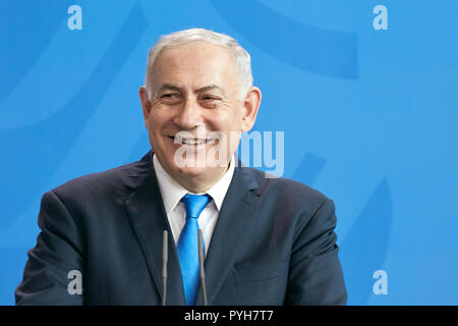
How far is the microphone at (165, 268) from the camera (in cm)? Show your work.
Edge pixels: (165, 230), (163, 306)
Real size parallel to the image plane ≈ 10.4 cm
Size in the image = √((165 - 163)² + (306 - 230)²) = 76 px
Focal length ≈ 2990 px
Depth = focal length × real size / size in the image = 2990 × 10.4 / 76 = 409.2 cm
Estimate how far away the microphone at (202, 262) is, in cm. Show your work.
Edge pixels: (199, 228), (204, 305)
Real size parallel to the image plane ≈ 10.6 cm
Size in the image = √((204 - 199)² + (305 - 228)²) = 77 px
Depth = focal length × real size / size in the image = 2990 × 10.6 / 77 = 411.6 cm
